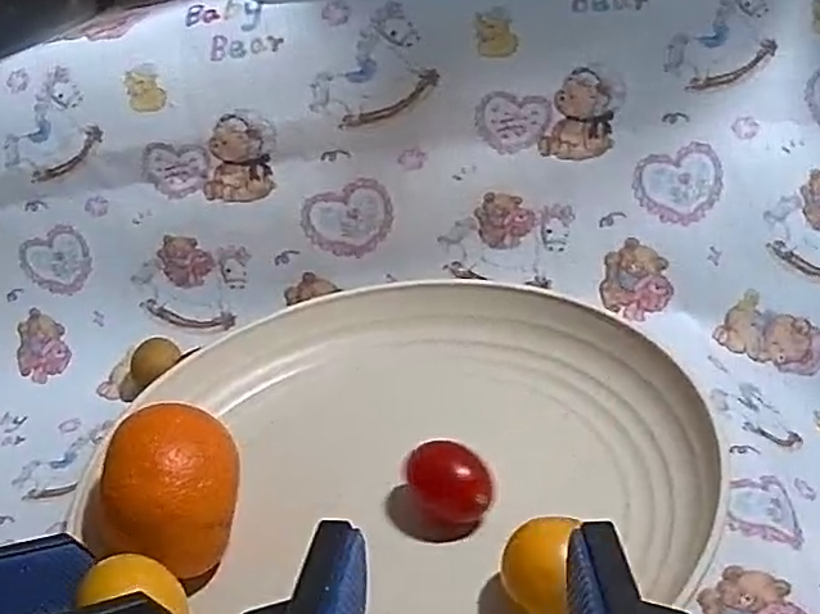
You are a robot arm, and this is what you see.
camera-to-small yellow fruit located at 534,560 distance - 7.3 inches
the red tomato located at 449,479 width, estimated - 1.1 inches
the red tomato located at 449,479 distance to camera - 8.6 inches
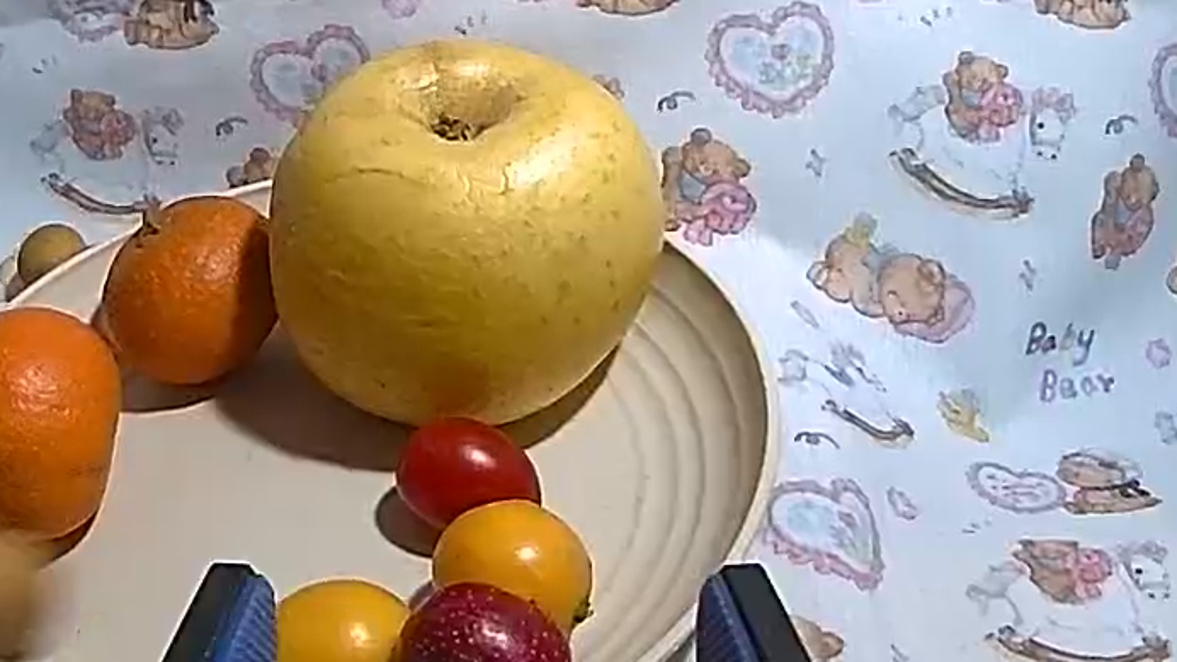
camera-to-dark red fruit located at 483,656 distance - 5.9 inches
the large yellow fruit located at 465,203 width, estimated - 3.2 inches
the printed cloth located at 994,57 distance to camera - 10.2 inches
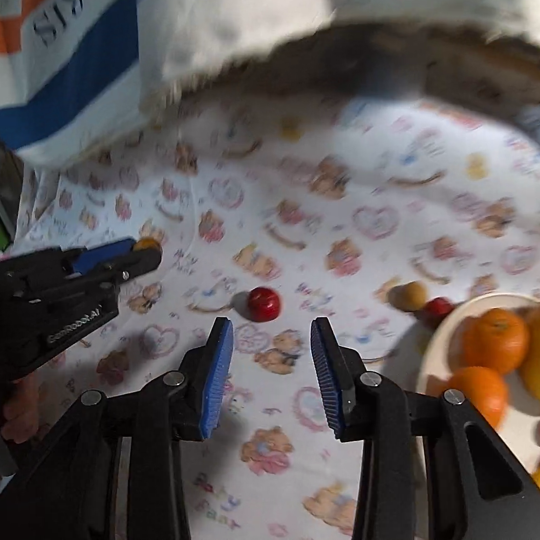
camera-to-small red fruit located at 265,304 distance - 8.0 inches
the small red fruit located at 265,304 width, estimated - 1.0 inches
